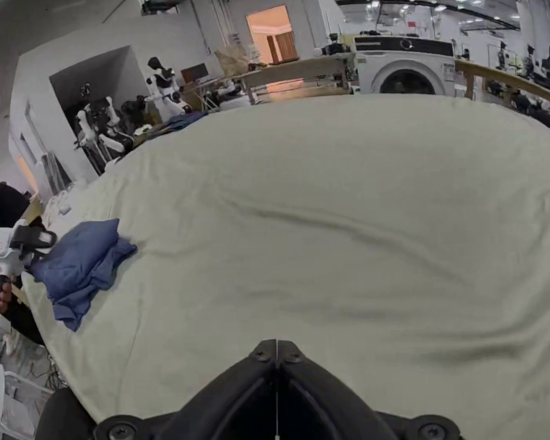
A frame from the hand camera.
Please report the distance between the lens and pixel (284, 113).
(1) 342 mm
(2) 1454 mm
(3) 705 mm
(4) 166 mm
3

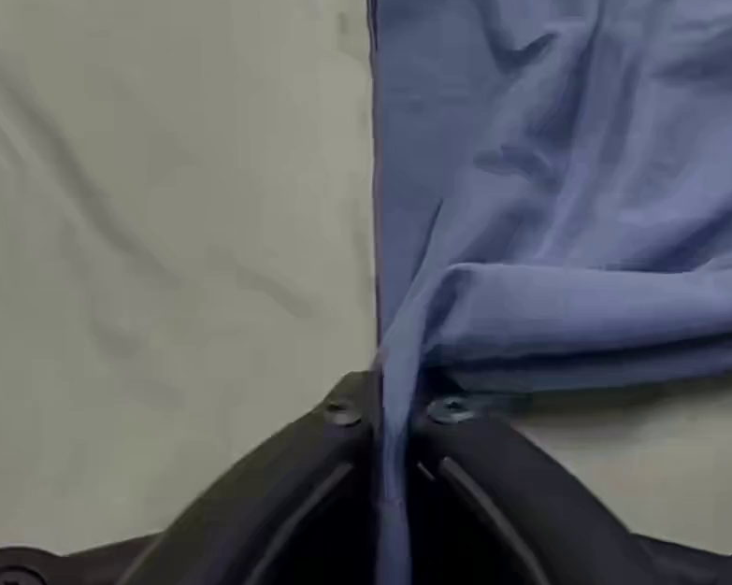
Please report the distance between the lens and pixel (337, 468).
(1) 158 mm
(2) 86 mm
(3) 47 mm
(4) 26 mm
2

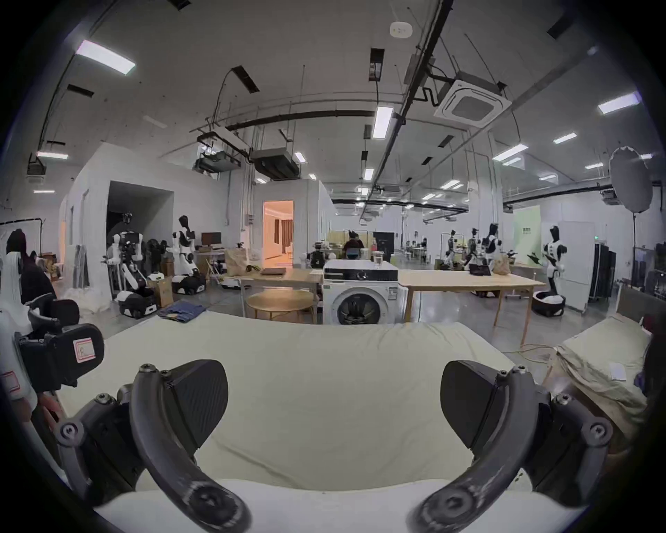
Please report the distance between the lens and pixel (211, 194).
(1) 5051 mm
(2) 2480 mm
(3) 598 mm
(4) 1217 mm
1

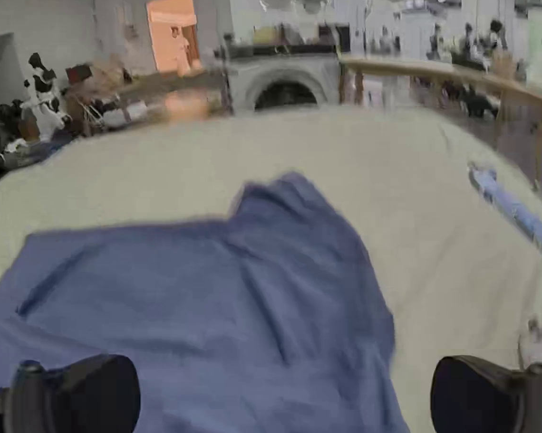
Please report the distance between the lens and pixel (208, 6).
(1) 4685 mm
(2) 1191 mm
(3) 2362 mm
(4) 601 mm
1

